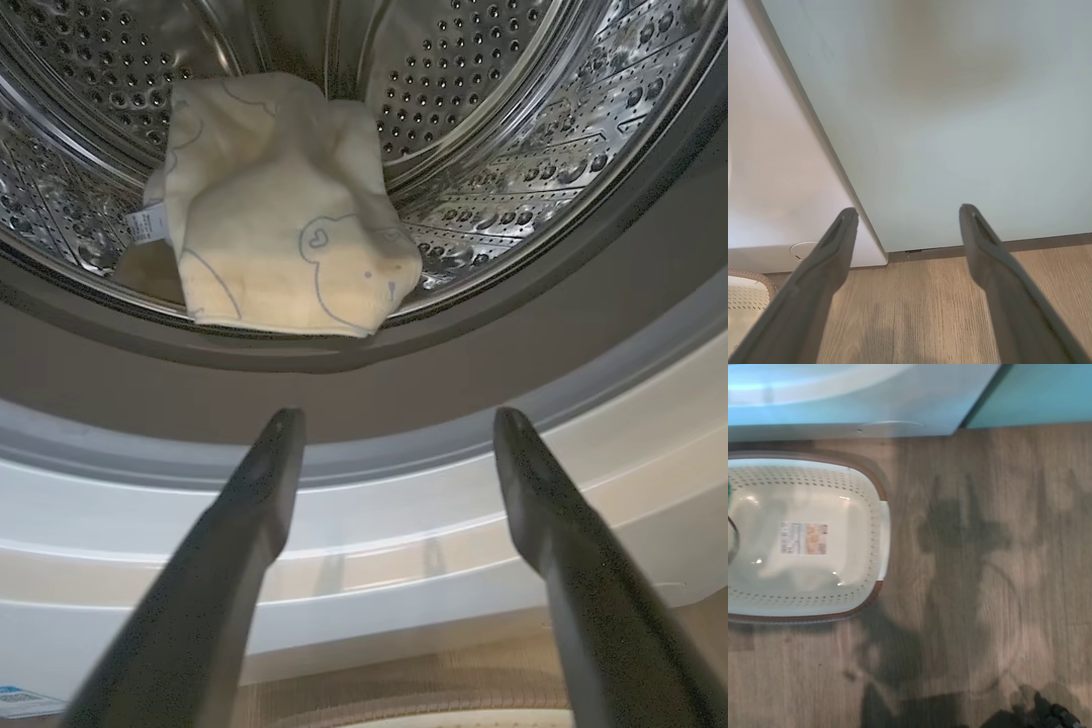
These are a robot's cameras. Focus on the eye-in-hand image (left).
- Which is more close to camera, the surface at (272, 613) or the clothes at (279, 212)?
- the clothes at (279, 212)
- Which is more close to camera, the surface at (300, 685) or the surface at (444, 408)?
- the surface at (444, 408)
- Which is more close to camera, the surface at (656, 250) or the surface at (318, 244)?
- the surface at (656, 250)
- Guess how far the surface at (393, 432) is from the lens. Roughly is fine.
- approximately 193 mm
